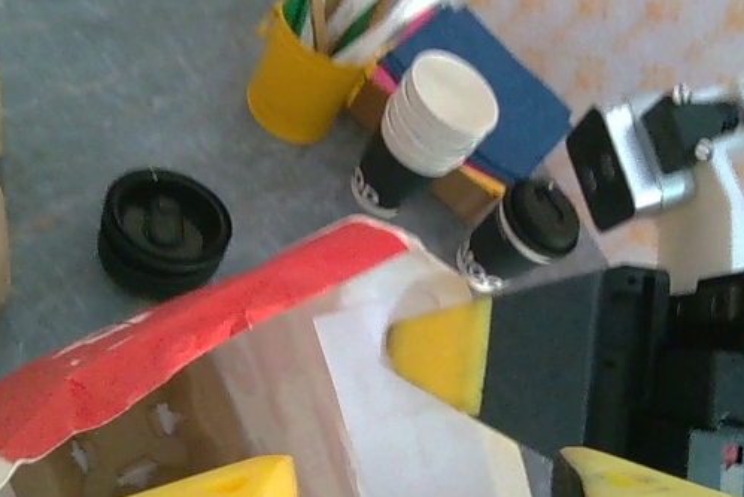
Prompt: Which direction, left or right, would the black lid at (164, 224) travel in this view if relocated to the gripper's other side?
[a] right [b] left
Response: [a]

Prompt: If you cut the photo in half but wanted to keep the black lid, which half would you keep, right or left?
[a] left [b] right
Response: [a]

